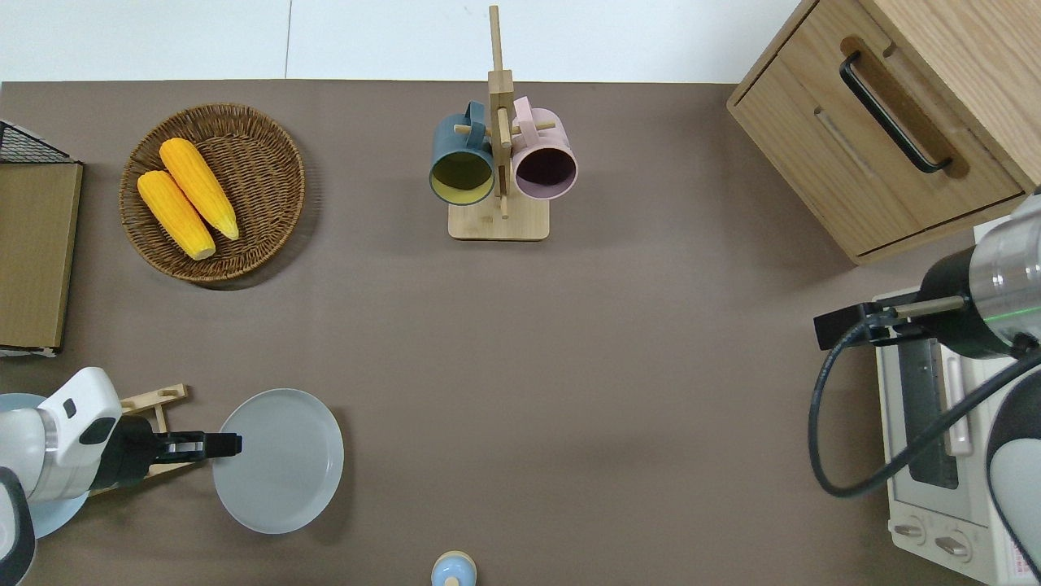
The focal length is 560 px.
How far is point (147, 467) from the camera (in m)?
0.591
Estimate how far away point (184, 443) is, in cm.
61.7
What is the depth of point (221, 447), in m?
0.666
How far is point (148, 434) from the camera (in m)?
0.597
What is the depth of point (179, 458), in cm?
63.5
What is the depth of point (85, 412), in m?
0.523
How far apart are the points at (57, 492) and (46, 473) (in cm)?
2.8
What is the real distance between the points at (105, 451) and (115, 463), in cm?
1.6
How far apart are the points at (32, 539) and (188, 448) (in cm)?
16.0
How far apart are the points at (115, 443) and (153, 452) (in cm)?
3.9
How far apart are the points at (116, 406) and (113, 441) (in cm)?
5.9
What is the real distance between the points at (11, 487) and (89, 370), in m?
0.120
